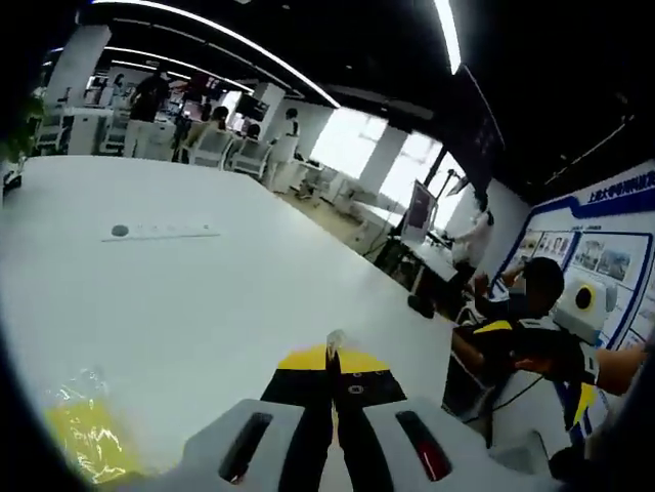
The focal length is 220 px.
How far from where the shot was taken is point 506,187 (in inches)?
129.76

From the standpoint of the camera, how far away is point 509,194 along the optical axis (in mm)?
3257

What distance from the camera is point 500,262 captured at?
3.390m

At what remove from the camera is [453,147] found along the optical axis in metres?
0.660

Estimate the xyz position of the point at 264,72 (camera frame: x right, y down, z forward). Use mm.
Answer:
(-1746, -4508, 4095)

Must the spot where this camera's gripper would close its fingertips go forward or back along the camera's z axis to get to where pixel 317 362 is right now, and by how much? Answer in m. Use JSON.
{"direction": "back", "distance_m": 0.040}

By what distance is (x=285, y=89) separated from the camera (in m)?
5.147

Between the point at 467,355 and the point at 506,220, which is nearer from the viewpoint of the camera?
the point at 467,355

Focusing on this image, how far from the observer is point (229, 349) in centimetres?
22.8

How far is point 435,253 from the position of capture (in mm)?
953

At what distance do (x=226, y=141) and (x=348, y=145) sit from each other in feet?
11.538

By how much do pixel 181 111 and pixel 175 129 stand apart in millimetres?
344

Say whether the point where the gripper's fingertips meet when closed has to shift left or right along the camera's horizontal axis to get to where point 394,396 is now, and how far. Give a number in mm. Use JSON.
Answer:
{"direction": "right", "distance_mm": 24}

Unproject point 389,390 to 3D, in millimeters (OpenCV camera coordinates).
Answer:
(20, 51, 62)

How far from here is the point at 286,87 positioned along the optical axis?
5.008 metres

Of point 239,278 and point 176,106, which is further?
point 176,106

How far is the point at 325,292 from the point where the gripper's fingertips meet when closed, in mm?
334

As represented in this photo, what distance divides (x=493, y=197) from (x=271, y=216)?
457.9 cm

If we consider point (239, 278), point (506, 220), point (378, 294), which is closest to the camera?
point (239, 278)

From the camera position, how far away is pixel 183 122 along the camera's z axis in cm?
215.6

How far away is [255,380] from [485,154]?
1142mm

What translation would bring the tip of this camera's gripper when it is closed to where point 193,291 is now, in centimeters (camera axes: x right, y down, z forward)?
(-20.4, 1.8, 14.9)

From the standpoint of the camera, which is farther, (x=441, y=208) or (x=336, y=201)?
(x=336, y=201)

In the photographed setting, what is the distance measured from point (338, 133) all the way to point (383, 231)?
3993mm

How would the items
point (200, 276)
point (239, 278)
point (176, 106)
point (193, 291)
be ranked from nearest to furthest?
point (193, 291), point (200, 276), point (239, 278), point (176, 106)

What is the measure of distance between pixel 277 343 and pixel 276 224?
1.464 feet

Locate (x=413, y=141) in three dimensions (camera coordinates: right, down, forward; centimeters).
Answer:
(187.6, -237.1, 429.7)
